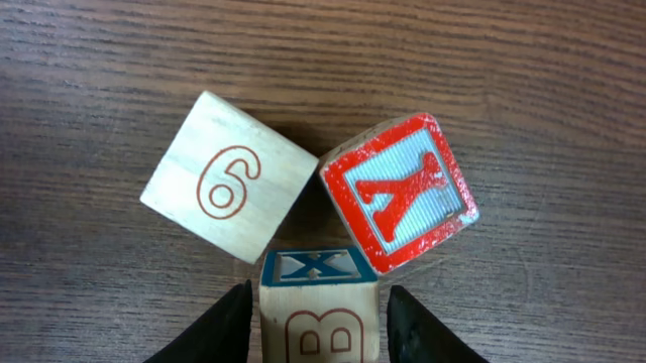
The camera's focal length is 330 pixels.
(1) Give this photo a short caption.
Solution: Three toy blocks on a wooden surface
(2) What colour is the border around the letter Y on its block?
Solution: The border around the Y is red.
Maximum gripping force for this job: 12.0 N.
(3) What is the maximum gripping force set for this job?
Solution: 12.0 N
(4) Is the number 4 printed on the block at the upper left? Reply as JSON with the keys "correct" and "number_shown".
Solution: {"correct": false, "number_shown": 6}
(5) Range to the point at (402, 224)? I need it in meters. Return JSON.
Solution: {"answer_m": 0.079}
(6) Work out whether the point at (158, 121) or the red-faced letter cube seen at (400, 192) is the more distant one. Return JSON.
Solution: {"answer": "point at (158, 121)"}
(7) Camera-to-point at (604, 67) range? I need it in meters. Return JSON.
Solution: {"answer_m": 0.110}
